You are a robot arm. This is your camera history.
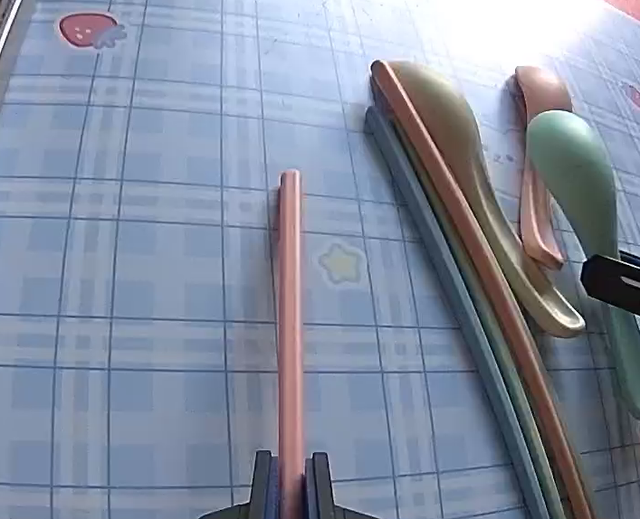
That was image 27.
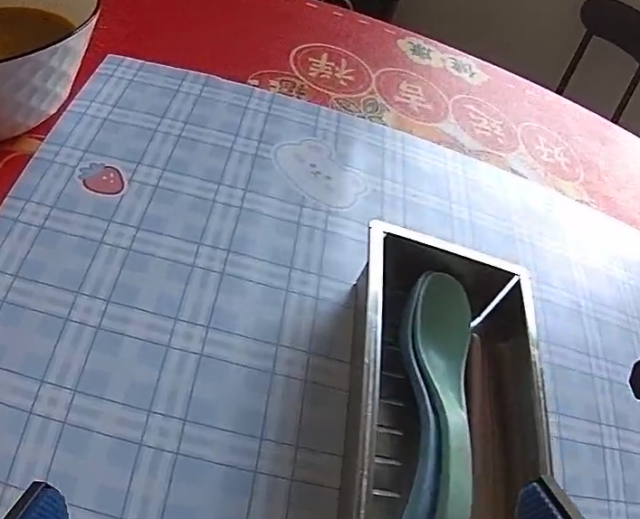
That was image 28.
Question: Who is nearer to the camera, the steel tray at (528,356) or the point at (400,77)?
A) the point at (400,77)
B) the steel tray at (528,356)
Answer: B

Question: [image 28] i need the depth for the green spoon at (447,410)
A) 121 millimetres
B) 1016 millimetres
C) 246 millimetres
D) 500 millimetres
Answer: C

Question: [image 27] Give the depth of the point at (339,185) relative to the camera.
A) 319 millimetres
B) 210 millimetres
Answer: B

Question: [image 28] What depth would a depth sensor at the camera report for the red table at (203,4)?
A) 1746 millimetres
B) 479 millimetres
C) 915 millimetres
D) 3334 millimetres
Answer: B

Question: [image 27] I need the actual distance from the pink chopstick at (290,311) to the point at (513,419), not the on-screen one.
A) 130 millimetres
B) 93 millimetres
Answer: B

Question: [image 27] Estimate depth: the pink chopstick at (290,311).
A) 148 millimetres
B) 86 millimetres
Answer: A

